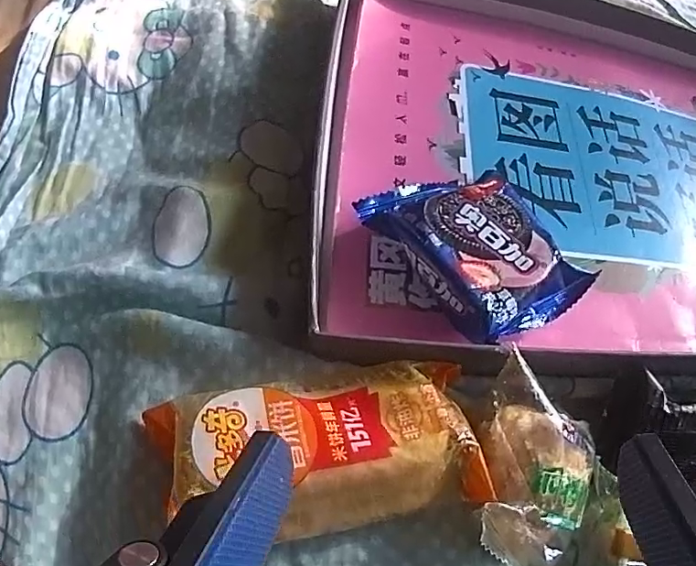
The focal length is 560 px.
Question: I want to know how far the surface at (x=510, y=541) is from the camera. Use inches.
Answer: 5.6in.

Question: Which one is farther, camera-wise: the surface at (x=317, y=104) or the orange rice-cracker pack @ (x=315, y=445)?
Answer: The surface at (x=317, y=104).

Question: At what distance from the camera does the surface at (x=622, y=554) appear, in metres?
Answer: 0.157m.

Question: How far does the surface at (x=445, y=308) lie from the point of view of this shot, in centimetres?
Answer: 20.1cm.

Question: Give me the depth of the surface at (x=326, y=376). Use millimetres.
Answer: 177mm.

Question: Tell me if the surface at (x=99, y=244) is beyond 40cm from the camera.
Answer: No.

